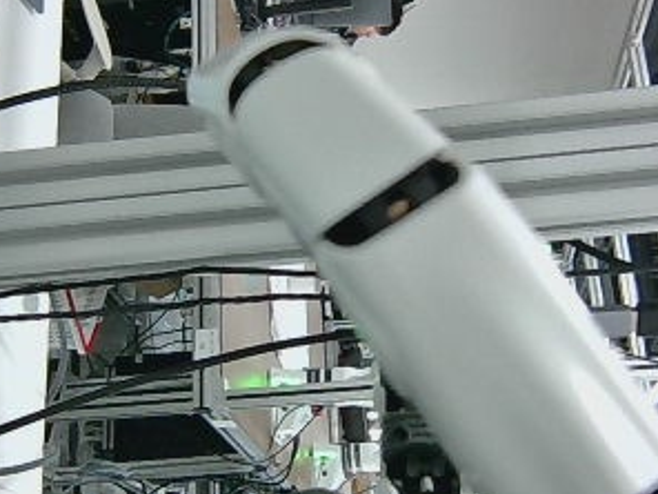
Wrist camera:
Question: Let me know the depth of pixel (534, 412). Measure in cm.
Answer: 11.7cm

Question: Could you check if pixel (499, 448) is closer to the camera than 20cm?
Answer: Yes

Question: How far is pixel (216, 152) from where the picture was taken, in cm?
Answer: 47.0cm

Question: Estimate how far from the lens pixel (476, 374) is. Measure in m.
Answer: 0.121m

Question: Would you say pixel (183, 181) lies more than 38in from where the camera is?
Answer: No

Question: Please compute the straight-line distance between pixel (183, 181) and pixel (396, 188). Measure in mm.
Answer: 343mm

